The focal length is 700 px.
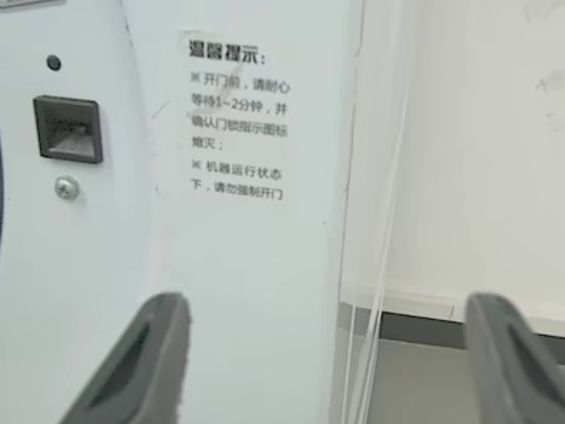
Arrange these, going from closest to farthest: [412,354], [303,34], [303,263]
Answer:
[303,34]
[303,263]
[412,354]

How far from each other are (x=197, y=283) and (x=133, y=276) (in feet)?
0.11

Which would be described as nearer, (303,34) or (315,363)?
(303,34)

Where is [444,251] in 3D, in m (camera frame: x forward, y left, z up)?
(0.885, -0.206, -0.050)

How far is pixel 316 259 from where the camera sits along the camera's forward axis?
22.7 centimetres

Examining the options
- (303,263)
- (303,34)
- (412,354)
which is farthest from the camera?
(412,354)

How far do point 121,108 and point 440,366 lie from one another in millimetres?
748

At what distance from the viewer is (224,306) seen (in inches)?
9.53

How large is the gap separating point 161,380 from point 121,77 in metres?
0.16

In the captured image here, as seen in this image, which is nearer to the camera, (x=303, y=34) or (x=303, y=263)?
(x=303, y=34)

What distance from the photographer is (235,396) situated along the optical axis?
0.26 meters

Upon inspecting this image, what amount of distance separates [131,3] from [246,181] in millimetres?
60

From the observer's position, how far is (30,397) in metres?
0.31

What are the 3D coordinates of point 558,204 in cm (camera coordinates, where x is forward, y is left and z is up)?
(82.2, -32.6, 0.9)

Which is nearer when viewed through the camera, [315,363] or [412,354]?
[315,363]

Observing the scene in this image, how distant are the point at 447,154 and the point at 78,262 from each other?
2.082 feet

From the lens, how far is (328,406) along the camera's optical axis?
0.25 metres

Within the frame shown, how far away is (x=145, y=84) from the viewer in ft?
0.70

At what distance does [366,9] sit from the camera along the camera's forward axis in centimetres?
19.8

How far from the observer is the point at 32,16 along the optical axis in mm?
235

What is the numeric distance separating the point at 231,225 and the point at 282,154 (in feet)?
0.10

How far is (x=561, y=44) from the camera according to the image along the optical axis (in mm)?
759

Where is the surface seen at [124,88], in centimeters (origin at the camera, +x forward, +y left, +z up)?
(23.8, 5.2, 4.0)
